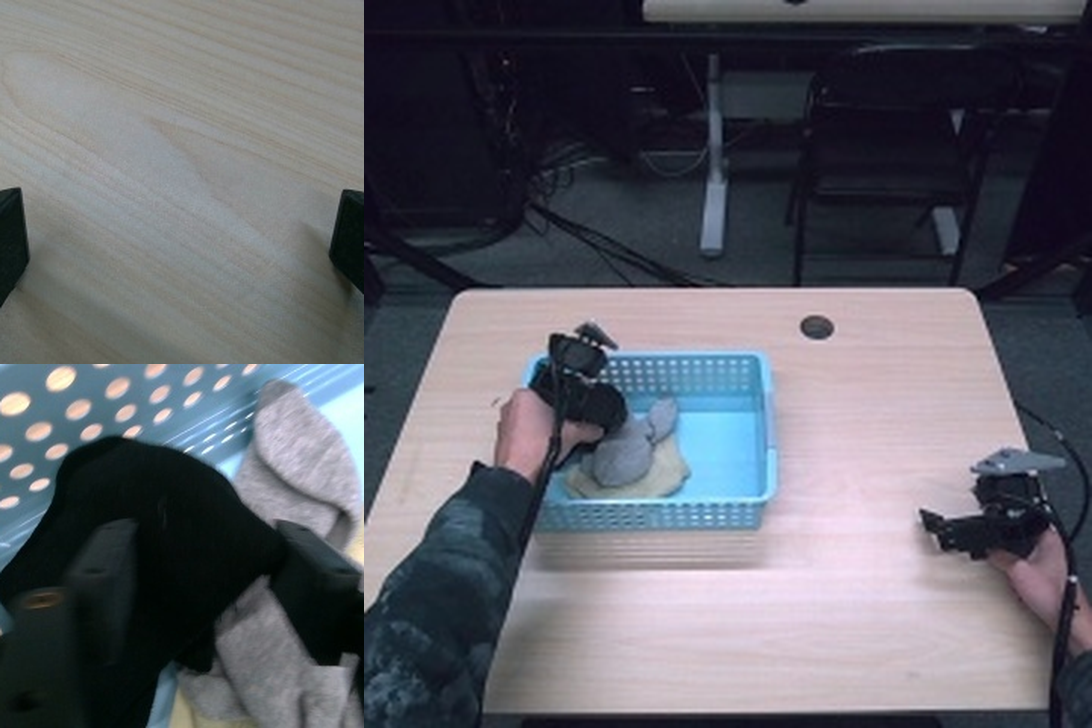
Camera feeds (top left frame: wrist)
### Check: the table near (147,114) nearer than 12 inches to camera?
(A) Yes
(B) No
(A)

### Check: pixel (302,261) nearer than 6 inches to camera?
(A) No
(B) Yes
(B)

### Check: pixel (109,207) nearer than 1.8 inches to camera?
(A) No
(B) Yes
(A)

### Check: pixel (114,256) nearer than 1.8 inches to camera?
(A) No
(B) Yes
(A)

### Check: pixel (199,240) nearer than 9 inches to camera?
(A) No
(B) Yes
(B)

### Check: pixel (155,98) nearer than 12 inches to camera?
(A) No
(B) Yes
(B)

